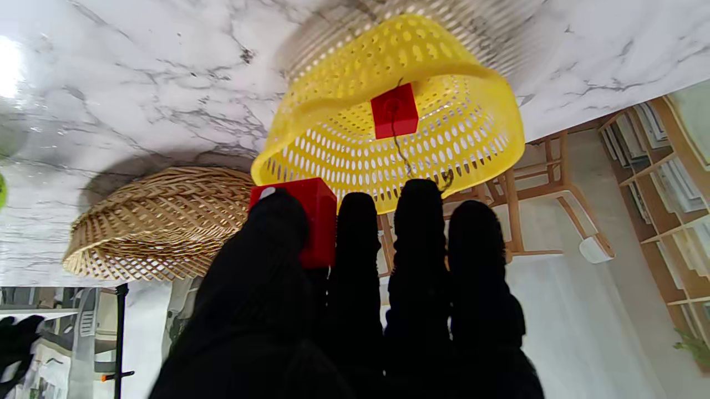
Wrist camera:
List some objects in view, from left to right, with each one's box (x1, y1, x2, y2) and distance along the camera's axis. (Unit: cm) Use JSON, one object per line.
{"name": "brown wicker basket", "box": [63, 167, 253, 280], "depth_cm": 26.1}
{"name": "yellow plastic basket", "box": [251, 14, 524, 213], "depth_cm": 24.6}
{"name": "wooden chair", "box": [378, 130, 615, 277], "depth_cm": 64.7}
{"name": "wooden bookshelf", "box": [597, 96, 710, 343], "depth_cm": 52.6}

